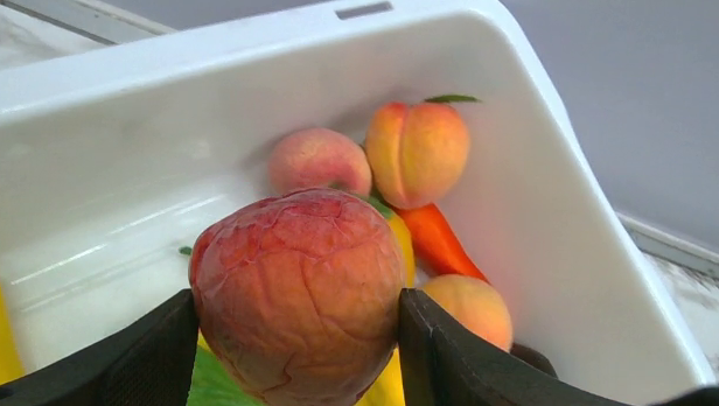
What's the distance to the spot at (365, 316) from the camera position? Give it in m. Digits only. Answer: 0.12
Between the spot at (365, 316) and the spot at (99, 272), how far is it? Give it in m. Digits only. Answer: 0.25
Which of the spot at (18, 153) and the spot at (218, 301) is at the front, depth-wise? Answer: spot at (218, 301)
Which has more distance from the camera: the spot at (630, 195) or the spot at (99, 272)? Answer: spot at (630, 195)
